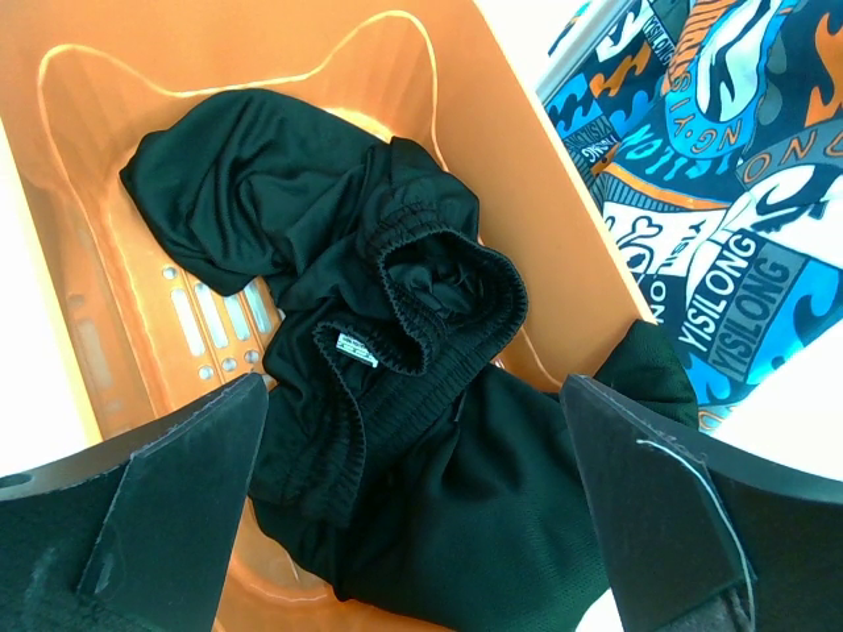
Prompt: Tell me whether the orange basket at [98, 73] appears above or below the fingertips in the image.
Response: above

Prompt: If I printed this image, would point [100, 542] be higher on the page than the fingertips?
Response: no

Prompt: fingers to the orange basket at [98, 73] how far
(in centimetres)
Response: 29.5

